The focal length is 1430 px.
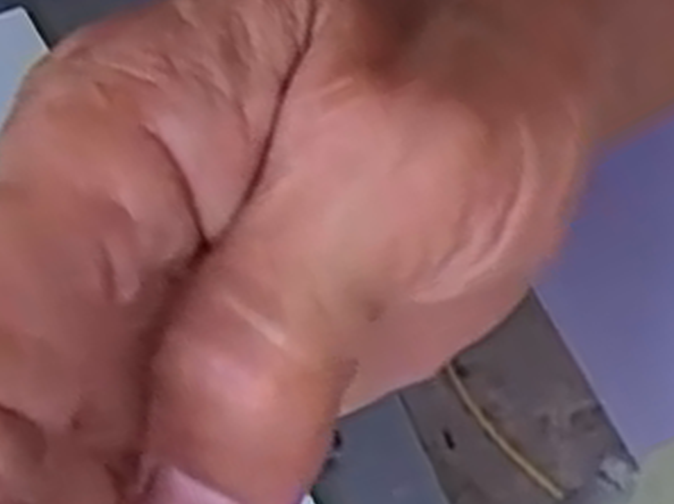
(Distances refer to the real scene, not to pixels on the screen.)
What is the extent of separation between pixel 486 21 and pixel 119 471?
0.264 feet

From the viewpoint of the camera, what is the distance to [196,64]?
0.171 metres

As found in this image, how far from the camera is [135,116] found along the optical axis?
0.548 feet

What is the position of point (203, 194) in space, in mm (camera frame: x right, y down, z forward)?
(-16, -7, 173)

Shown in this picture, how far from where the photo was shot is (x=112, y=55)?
6.72 inches

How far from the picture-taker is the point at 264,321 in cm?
16.7

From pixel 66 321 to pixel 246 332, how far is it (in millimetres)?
21

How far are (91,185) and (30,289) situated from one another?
14 millimetres

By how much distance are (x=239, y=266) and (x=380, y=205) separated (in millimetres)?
19

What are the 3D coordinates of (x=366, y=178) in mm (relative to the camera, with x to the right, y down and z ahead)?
(3, -9, 168)

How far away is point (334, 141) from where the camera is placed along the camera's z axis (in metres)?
0.169

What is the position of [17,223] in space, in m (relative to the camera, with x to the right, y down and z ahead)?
(-0.036, -0.003, 0.161)

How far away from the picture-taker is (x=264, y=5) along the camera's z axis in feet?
0.572

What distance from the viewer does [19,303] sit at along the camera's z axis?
0.514 ft

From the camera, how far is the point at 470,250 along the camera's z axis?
0.176 meters

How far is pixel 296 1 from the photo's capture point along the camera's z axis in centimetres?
17.5

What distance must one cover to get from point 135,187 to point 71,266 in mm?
12

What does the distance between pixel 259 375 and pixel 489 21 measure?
0.057 meters
